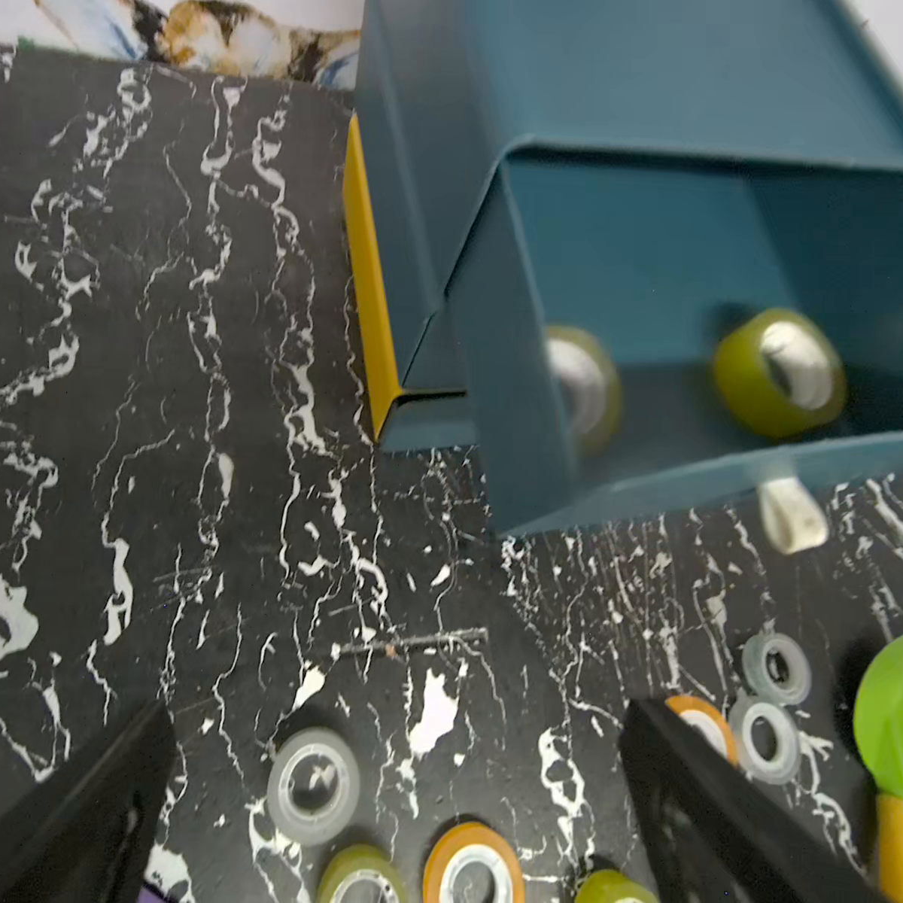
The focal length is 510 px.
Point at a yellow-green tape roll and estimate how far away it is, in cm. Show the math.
Position in the image: (775, 365)
Edge pixels: (726, 402), (833, 348)
Apparent span = √((833 − 726)² + (402 − 348)²) = 120 px
True span ≈ 5.1 cm
Distance = focal length × true span ÷ apparent span = 510 × 5.1 ÷ 120 = 21.7 cm
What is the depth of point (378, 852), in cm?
25.9
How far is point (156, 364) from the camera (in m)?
0.33
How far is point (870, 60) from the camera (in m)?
0.20
